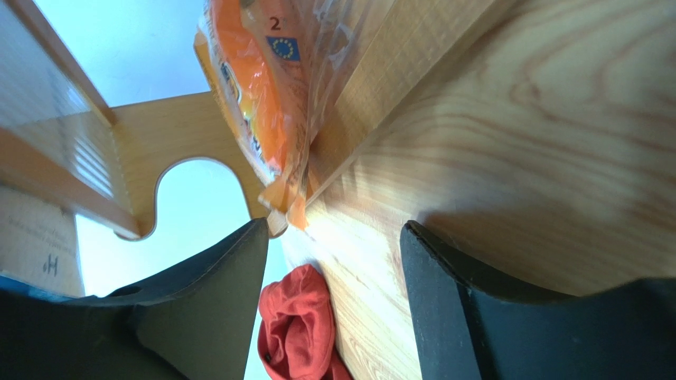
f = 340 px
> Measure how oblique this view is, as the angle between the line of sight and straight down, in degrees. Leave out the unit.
69
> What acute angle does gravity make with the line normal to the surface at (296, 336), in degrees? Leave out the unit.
49
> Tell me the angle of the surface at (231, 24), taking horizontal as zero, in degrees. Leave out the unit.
82
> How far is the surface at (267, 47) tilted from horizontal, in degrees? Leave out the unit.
60
